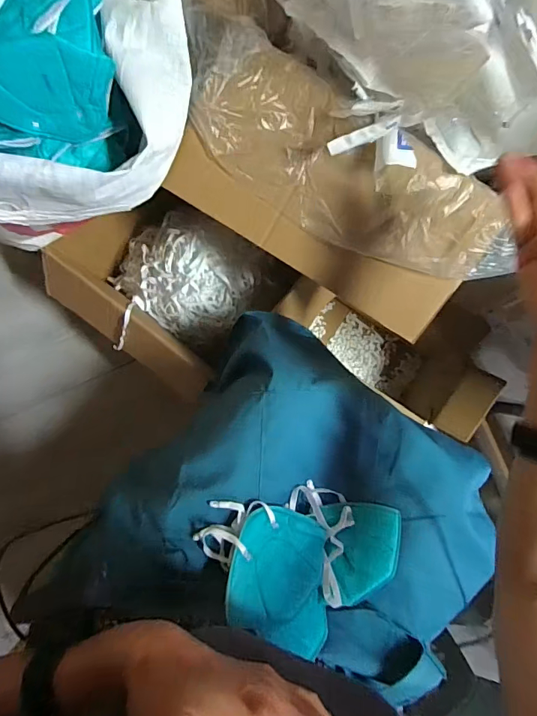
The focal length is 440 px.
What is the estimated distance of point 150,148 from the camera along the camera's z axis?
436 mm

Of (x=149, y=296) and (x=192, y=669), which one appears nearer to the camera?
(x=192, y=669)

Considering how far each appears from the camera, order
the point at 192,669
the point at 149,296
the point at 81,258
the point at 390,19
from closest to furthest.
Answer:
the point at 192,669
the point at 390,19
the point at 149,296
the point at 81,258

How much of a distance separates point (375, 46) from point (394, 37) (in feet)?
0.084

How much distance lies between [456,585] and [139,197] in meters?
0.579

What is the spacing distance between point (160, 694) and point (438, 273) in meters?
0.485

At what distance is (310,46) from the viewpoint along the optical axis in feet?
1.831

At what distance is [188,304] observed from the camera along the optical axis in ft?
2.501

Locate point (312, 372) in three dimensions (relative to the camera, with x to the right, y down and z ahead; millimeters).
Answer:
(53, 18, 528)

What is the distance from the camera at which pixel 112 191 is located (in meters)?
0.462

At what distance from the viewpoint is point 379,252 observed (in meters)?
0.544

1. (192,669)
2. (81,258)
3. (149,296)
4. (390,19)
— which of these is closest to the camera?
(192,669)

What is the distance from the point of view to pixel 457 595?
50.9 cm

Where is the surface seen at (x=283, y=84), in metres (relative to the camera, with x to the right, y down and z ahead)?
(0.017, -0.315, 0.506)

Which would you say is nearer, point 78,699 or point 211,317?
point 78,699

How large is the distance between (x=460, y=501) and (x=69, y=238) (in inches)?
31.33

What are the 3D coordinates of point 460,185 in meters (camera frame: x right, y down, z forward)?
(0.223, -0.201, 0.511)

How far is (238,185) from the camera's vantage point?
0.552 metres

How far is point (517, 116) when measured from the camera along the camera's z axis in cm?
50.8

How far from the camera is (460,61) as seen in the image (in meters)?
0.492

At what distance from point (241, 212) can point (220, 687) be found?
1.607 ft

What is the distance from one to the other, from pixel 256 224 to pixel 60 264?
33.6 centimetres
